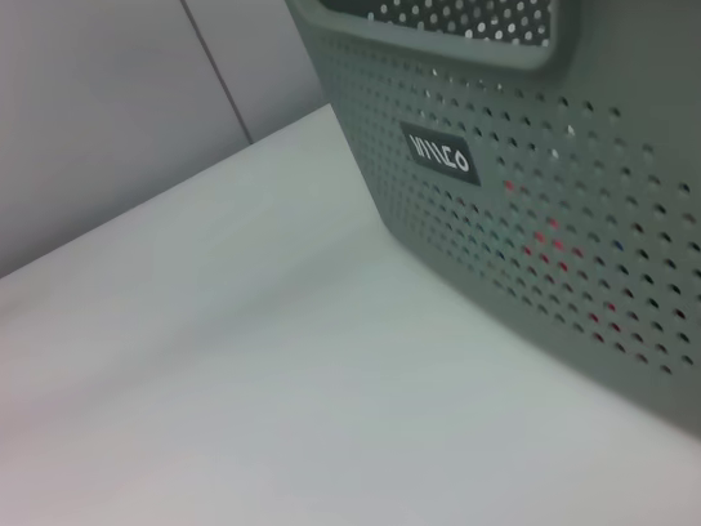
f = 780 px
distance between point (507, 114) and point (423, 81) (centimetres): 4.6
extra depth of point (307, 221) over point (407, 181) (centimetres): 17.4
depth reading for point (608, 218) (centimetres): 24.7
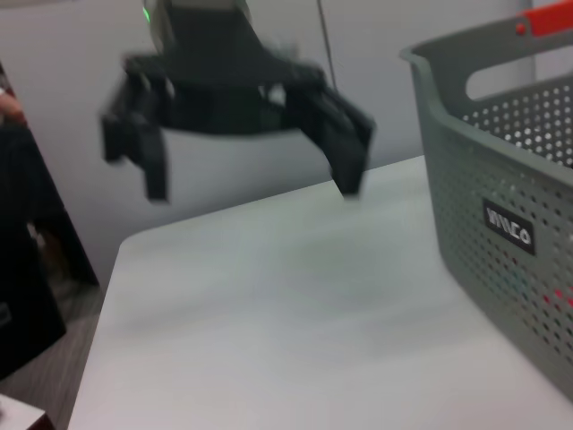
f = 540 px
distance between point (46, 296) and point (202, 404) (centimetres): 39.2
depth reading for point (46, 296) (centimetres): 70.5
